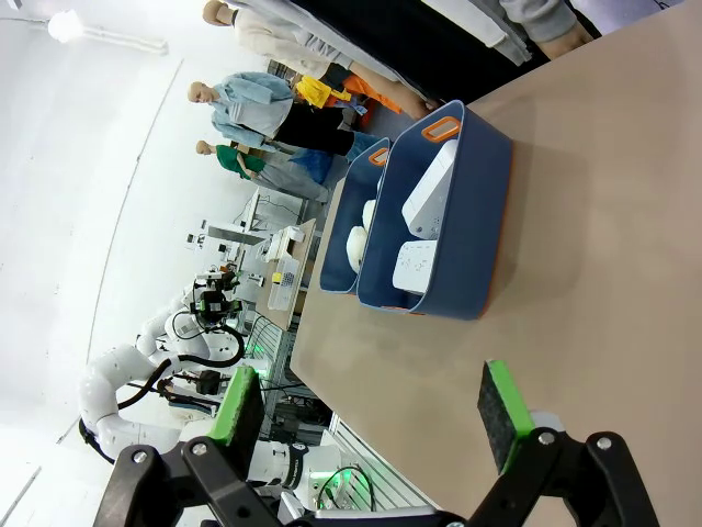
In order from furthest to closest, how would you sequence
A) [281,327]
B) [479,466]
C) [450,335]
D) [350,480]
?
[281,327], [350,480], [450,335], [479,466]

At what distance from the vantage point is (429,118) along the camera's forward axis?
0.539 meters

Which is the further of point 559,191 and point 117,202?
point 117,202

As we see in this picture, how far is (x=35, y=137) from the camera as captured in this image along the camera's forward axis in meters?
3.433

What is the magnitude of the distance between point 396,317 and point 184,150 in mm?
4425

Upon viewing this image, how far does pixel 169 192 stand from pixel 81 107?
159.6 centimetres

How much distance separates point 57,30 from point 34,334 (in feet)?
11.320

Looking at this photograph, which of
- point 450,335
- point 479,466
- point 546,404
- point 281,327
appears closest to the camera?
point 546,404

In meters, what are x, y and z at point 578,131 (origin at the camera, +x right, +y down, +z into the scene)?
(0.257, -0.159, 0.383)

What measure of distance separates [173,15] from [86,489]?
496.8cm

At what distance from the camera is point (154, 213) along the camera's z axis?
4190mm

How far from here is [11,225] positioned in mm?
3392

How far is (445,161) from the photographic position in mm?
499

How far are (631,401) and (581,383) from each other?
5.6cm

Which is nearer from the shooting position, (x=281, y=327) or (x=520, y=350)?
(x=520, y=350)

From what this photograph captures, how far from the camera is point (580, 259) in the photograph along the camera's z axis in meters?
0.350

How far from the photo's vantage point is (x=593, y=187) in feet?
1.153

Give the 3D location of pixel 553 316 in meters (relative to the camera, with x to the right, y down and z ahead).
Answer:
(0.204, 0.046, 0.366)

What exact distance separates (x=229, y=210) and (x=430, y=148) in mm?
4359

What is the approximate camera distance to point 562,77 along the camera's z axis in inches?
16.48

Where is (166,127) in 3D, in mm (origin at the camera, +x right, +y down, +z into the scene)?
(-2195, -1692, 4157)

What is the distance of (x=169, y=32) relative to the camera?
3.736 metres

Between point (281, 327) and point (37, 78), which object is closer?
point (281, 327)
